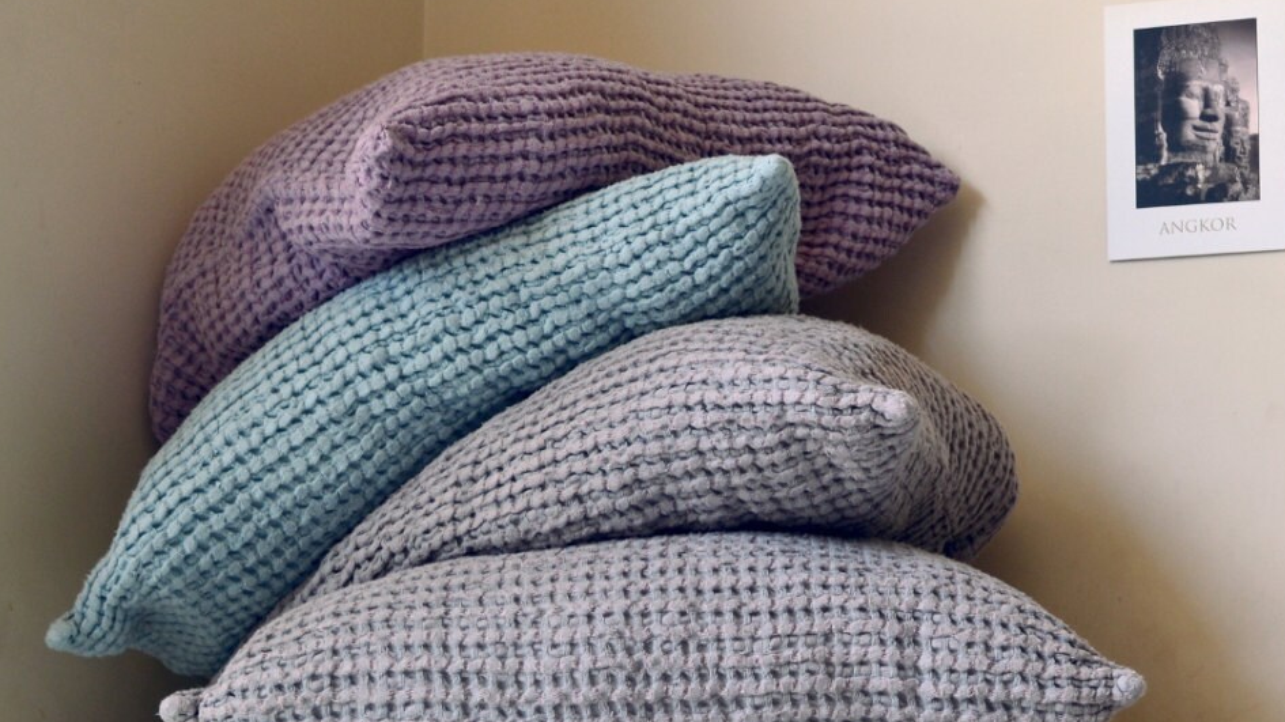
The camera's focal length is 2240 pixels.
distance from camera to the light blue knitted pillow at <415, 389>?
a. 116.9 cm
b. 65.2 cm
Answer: a
